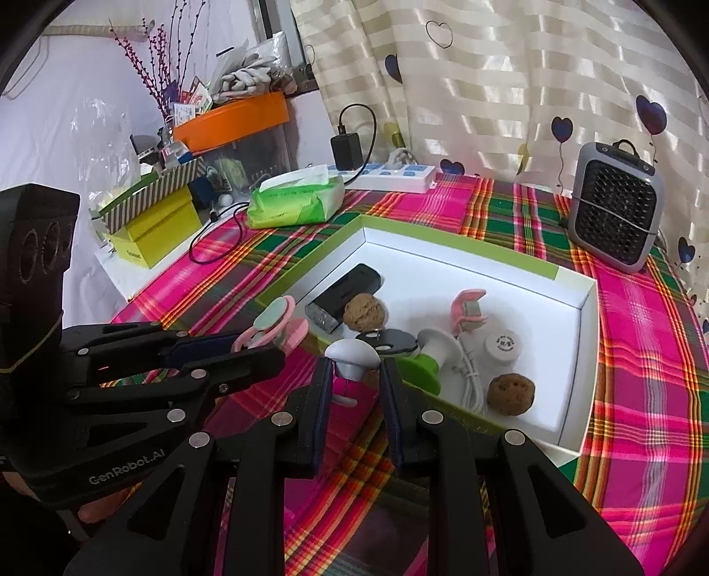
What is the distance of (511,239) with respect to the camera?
0.271 metres

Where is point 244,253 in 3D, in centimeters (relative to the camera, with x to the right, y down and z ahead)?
(-14.5, -5.9, 34.2)

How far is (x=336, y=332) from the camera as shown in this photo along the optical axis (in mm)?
215

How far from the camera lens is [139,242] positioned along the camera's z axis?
0.359 metres

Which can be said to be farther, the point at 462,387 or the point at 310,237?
the point at 310,237

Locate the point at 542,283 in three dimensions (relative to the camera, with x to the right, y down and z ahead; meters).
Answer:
(0.162, -0.012, 0.193)

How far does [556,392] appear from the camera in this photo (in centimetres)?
13.9

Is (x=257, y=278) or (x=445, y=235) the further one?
(x=257, y=278)

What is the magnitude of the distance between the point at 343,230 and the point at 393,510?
24.1cm

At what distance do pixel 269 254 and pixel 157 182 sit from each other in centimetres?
27.0

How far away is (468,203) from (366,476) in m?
0.357

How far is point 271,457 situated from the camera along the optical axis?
2.43 inches

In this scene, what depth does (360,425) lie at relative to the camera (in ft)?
0.514

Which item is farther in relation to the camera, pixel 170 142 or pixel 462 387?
pixel 170 142

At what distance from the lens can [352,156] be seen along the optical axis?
43.4cm

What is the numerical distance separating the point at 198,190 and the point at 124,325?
0.537 meters

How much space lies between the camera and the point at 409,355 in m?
0.159
